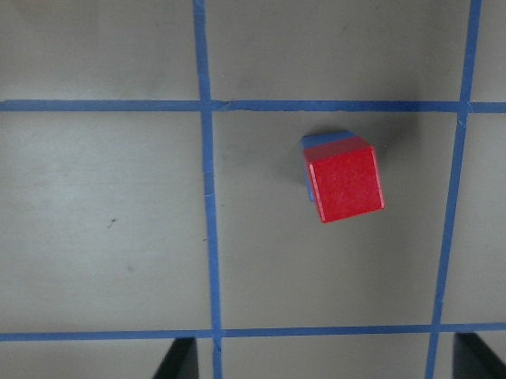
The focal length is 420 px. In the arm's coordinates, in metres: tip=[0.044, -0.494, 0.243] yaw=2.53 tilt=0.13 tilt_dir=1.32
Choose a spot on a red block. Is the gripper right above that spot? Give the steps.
Red block: pixel (342, 167)
Where the gripper would land: (291, 191)
Gap right in the image ≈ 0.033 m
Gap up in the image ≈ 0.040 m
Image right, in the arm's axes = (cos(yaw), sin(yaw)) = (cos(2.53), sin(2.53)) = (-0.819, 0.574)
Image up, in the arm's axes = (-sin(yaw), cos(yaw)) = (-0.574, -0.819)
Move = gap right * image right + gap up * image up = 0.033 * (-0.819, 0.574) + 0.040 * (-0.574, -0.819) = (-0.050, -0.014) m
Goal = tip + move = (0.044, -0.494) + (-0.050, -0.014) = (-0.006, -0.508) m
Length of the move = sqrt((-0.050)^2 + (-0.014)^2) = 0.052 m
Lined up (within 0.02 m)? 0.052 >= 0.02, so no
